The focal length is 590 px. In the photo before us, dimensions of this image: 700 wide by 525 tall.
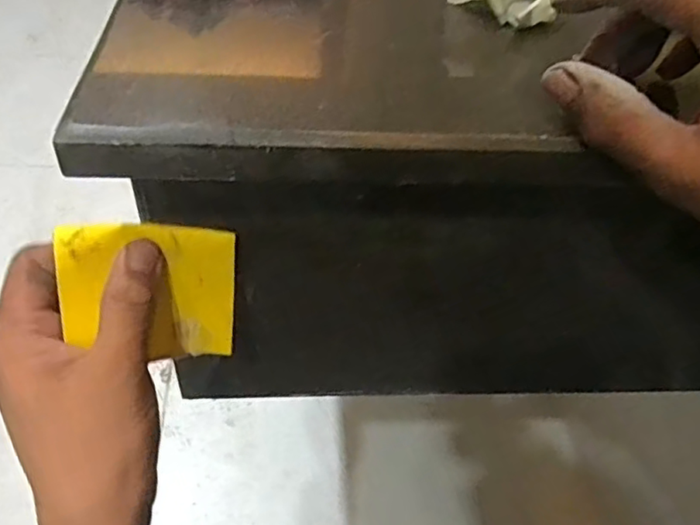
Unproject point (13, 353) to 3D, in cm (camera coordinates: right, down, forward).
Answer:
(-13.8, 3.8, 23.9)

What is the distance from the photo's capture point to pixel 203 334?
0.29 meters

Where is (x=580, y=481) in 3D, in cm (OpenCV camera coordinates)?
(37.1, 35.4, 95.2)

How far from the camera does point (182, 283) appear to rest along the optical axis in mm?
277

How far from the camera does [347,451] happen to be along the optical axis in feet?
3.31

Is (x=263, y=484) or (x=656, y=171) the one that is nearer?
(x=656, y=171)

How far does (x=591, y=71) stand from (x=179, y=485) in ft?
2.99

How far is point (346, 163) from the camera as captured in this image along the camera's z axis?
0.23m

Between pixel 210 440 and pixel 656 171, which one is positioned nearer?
pixel 656 171

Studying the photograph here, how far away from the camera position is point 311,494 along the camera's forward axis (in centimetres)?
94.5

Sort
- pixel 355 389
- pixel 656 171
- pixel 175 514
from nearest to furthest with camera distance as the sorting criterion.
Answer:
pixel 656 171, pixel 355 389, pixel 175 514

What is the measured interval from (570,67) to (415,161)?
6.3cm

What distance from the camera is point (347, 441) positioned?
1.02 meters

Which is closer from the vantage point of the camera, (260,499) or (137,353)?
(137,353)

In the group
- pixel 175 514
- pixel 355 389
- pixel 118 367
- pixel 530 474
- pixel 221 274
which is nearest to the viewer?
pixel 118 367

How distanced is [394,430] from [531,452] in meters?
0.24

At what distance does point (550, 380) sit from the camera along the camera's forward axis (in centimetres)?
38.1

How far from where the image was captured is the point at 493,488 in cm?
101.9

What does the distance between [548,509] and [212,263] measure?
90.2 centimetres

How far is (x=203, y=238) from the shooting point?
0.27 meters

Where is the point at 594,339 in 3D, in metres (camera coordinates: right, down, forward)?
(0.151, 0.048, 0.371)

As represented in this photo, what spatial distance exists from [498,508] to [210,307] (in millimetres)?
886

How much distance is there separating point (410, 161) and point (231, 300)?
0.376 feet
